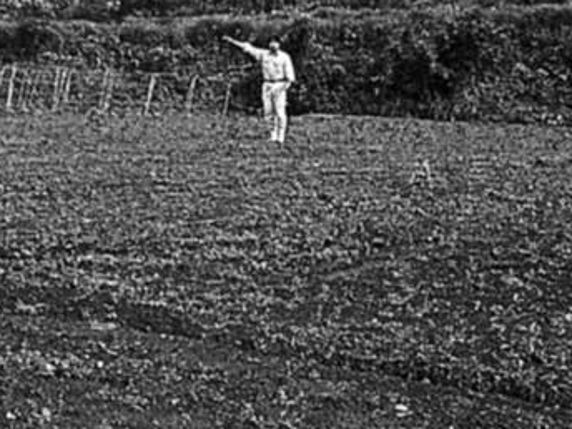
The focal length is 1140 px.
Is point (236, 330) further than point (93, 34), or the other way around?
point (93, 34)

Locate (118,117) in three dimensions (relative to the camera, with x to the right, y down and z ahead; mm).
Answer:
(-4281, -2495, 29104)

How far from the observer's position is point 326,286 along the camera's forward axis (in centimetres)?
746

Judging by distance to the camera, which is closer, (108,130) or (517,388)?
(517,388)

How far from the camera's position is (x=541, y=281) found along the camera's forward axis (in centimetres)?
743

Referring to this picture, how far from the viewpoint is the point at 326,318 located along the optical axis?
6613 mm

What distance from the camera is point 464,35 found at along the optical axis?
1159 inches

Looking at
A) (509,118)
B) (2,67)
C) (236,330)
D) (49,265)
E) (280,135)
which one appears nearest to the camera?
(236,330)

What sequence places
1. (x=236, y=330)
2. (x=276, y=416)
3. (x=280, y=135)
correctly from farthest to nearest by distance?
(x=280, y=135)
(x=236, y=330)
(x=276, y=416)

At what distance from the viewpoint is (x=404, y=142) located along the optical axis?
19.4 m

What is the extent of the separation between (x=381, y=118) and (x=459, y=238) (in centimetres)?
1877

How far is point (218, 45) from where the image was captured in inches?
1394

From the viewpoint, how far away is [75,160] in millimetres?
16008

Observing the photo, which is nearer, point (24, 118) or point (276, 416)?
point (276, 416)

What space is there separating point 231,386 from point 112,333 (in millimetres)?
1202

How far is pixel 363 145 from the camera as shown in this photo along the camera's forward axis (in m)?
18.4

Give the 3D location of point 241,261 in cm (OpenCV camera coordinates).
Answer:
(-32, 34, 821)

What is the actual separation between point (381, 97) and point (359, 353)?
994 inches

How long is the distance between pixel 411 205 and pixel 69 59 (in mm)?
29197

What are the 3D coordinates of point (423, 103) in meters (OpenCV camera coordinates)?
(3.59, -2.90, 29.74)

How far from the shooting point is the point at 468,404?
502 centimetres

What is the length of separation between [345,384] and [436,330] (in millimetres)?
1157

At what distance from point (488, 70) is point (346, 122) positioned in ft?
18.2
